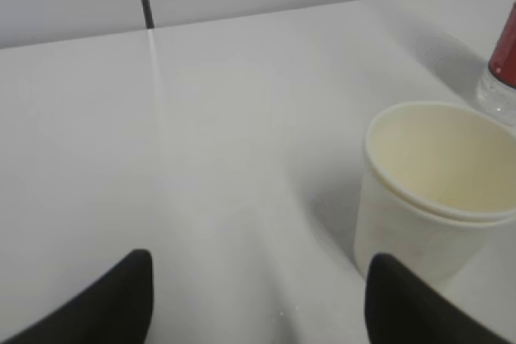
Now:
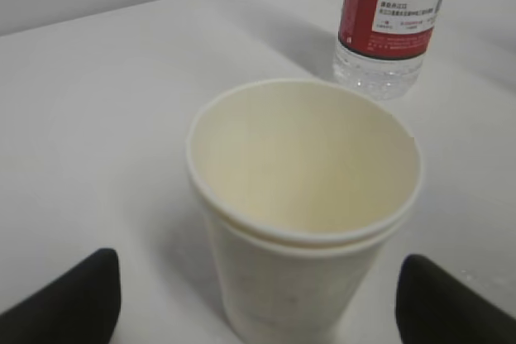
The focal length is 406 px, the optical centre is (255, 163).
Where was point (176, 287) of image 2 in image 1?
[319, 230]
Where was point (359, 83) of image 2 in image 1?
[498, 109]
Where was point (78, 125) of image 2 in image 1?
[257, 102]
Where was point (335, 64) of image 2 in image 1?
[479, 88]
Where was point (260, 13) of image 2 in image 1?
[416, 29]
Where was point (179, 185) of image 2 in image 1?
[328, 162]
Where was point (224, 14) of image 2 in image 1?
[382, 26]
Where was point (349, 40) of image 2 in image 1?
[498, 70]
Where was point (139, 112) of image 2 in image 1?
[302, 101]
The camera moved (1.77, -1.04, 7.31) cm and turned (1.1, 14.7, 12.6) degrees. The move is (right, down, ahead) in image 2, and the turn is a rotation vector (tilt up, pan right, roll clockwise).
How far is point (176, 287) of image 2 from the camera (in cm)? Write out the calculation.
Same point in image 1: (319, 230)
Lens distortion: small
Without the rotation = (319, 230) rotated by (-1.1, -14.7, -12.6) degrees = (229, 233)
Parallax in y = 233 - 287 = -54 px
Pixels from centre = 233 - 163 = 70 px
Depth = (focal length × move down - pixels from centre × move ahead) / parallax = (406 × (-1.04) - 70 × 7.31) / (-54) = (-422.24 - 511.7) / (-54) = -933.94 / (-54) = 17.3 cm
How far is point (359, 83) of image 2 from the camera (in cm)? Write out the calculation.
Same point in image 1: (498, 109)
Lens distortion: small
Without the rotation = (498, 109) rotated by (-1.1, -14.7, -12.6) degrees = (359, 86)
Parallax in y = 86 - 83 = 3 px, too small to triangulate
Depth ≈ 29.3 cm
